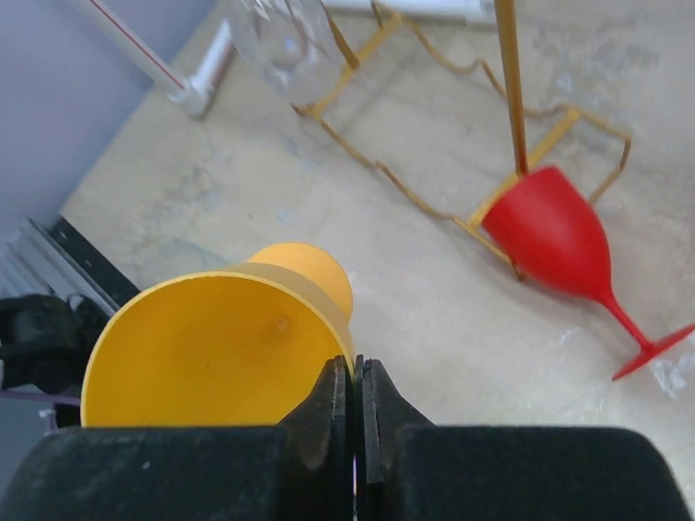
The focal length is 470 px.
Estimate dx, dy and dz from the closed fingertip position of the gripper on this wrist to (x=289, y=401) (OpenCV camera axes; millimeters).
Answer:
(-25, 25, 31)

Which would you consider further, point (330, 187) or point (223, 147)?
point (223, 147)

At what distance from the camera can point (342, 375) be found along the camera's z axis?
11.6 centimetres

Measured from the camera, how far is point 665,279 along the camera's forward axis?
39.7 cm

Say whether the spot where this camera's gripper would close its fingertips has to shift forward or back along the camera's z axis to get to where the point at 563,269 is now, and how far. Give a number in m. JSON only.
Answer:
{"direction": "forward", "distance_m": 0.223}

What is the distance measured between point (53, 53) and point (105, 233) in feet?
0.798

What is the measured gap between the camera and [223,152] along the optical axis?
24.70 inches

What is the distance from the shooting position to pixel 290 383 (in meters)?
0.180

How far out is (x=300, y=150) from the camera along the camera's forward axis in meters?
0.583

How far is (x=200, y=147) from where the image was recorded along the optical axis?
64.7 cm

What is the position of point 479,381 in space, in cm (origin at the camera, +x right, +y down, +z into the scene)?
(12.1, 11.1, 42.8)

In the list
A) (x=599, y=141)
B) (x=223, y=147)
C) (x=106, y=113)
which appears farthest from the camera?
(x=106, y=113)

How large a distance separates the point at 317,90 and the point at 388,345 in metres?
0.247

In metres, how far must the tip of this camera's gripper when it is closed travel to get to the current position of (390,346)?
0.327

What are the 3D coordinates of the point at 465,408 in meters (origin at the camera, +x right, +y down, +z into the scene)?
(0.108, 0.135, 0.425)

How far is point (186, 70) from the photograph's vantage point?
705 mm

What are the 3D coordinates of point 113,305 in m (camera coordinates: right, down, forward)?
(-0.303, 0.059, 0.617)

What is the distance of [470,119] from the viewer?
513 millimetres

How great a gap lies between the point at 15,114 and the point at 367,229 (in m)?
0.499

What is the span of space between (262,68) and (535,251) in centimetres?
25.6

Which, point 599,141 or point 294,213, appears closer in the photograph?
point 599,141

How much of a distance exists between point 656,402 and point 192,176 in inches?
22.61

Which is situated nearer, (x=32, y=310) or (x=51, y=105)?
(x=32, y=310)

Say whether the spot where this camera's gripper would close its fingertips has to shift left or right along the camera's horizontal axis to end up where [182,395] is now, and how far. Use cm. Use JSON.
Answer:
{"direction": "left", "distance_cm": 6.0}

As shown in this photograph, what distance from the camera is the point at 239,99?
2.125ft

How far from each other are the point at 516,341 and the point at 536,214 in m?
0.123

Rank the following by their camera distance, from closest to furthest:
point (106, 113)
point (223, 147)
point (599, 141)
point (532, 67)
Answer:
point (599, 141)
point (532, 67)
point (223, 147)
point (106, 113)
